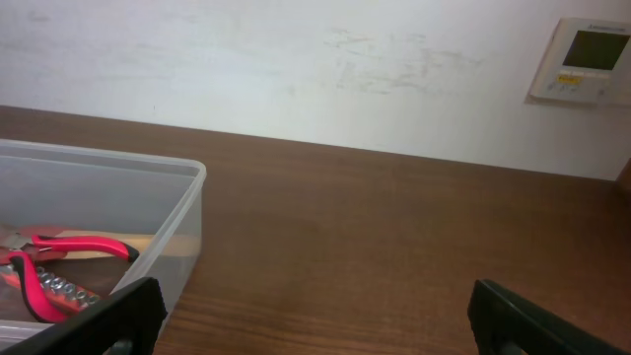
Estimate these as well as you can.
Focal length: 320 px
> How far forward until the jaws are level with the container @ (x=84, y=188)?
21.4 cm
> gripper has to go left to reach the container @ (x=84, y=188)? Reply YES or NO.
YES
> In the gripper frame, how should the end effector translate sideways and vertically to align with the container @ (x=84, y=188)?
left by 23.3 cm, down by 7.4 cm
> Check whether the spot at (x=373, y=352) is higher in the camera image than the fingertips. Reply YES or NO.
NO
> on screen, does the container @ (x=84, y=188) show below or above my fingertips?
above
